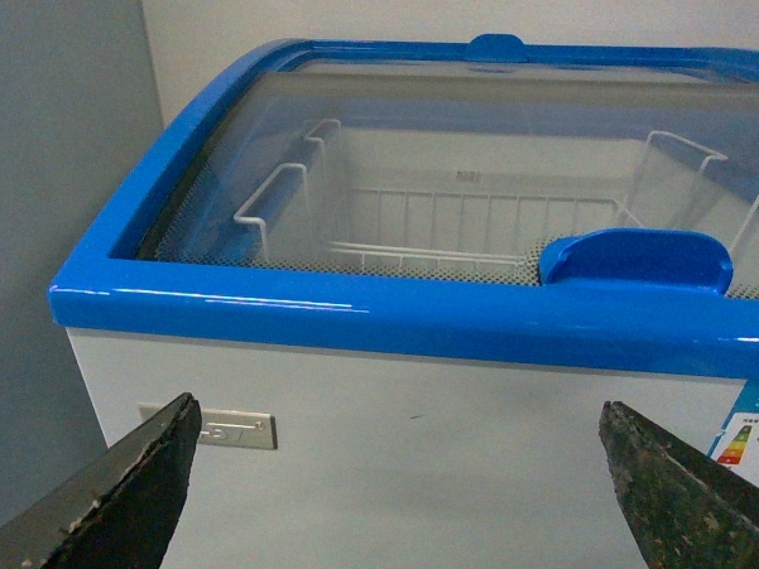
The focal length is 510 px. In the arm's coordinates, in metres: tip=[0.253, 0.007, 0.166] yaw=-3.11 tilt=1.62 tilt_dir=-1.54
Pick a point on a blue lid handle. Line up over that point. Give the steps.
Blue lid handle: pixel (632, 259)
Where the gripper would land: (389, 537)
Offset right in the picture ≈ 0.116 m
Offset up in the picture ≈ 0.129 m
Picture right, in the arm's axes = (cos(yaw), sin(yaw)) = (cos(-3.11), sin(-3.11)) = (-1.000, -0.032)
Picture up, in the arm's axes = (-sin(yaw), cos(yaw)) = (0.032, -1.000)
Move = offset right · picture right + offset up · picture up = 0.116 · (-1.000, -0.032) + 0.129 · (0.032, -1.000) = (-0.112, -0.133) m
Goal = tip + move = (0.253, 0.007) + (-0.112, -0.133) = (0.141, -0.126) m
Length of the move = √((-0.112)² + (-0.133)²) = 0.174 m
Lined up to begin with (within 0.02 m)? 0.174 ≥ 0.02, so no
